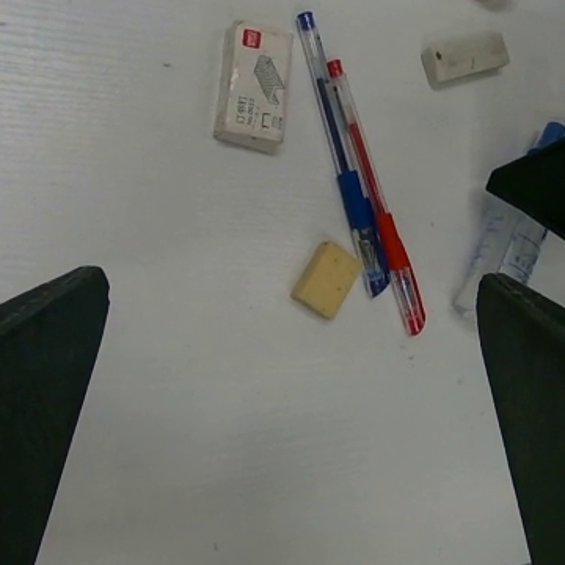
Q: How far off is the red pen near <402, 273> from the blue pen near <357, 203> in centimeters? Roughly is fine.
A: Around 5 centimeters, point to point.
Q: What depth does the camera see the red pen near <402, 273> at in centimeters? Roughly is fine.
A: The depth is 32 centimeters.
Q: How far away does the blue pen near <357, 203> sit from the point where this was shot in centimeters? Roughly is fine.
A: Approximately 31 centimeters.
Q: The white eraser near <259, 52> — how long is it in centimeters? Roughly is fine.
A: 6 centimeters end to end.
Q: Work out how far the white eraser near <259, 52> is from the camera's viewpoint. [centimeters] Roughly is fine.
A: The depth is 29 centimeters.
